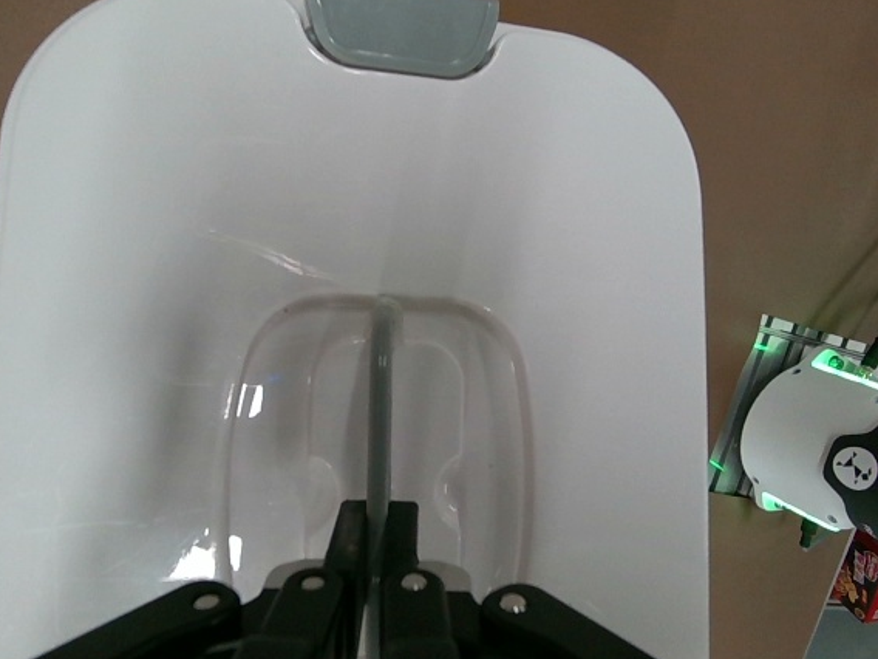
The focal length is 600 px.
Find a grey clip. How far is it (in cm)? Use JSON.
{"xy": [373, 25], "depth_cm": 17.5}
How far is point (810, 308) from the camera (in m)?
0.615
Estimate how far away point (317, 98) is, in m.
0.179
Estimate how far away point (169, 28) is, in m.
0.163
